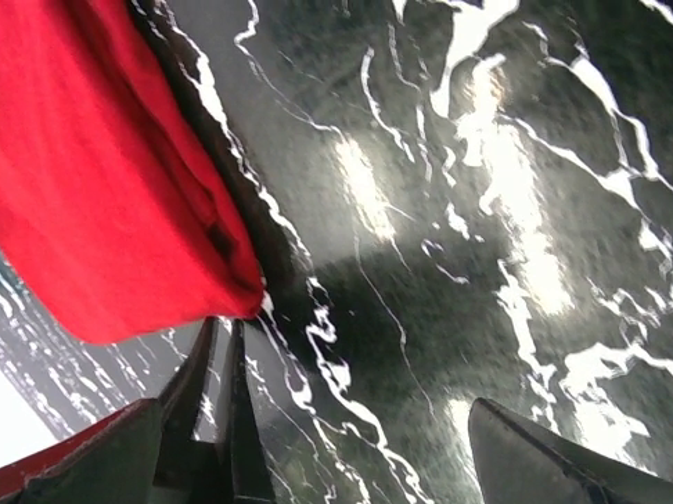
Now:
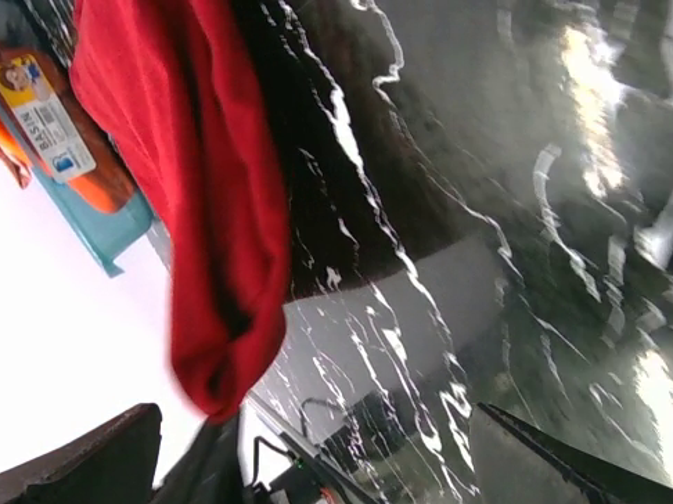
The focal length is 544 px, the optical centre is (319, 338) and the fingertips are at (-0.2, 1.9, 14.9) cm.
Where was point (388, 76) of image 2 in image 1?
[246, 32]
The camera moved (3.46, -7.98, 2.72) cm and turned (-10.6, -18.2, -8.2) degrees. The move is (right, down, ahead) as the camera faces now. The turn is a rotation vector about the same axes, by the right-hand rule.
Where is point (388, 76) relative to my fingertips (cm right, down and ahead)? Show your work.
Match in image 1: (246, 32)
Lens distortion: small
With the camera's turn undone = (246, 32) rotated by (10.6, 18.2, 8.2) degrees = (483, -123)
Disparity in y = -123 − 76 = -199 px
Pixels from centre = -123 − 338 = -461 px
Depth = (focal length × move down − pixels from centre × move ahead) ÷ disparity = (544 × (-7.98) − (-461) × 2.72) ÷ (-199) = (-4341.12 − (-1253.92)) ÷ (-199) = -3087.2 ÷ (-199) = 15.5 cm
Right of the camera = (x − centre x) × depth ÷ focal length = (388 − 319) × 15.5 ÷ 544 = 2.0 cm
Down from the camera = (y − centre y) × depth ÷ focal length = (76 − 338) × 15.5 ÷ 544 = -7.5 cm
Offset = (right, down, depth) − fingertips = (2.0, -7.5, 15.5) − (-0.2, 1.9, 14.9) = (2.2, -9.4, 0.6) cm
Between the fingers? no
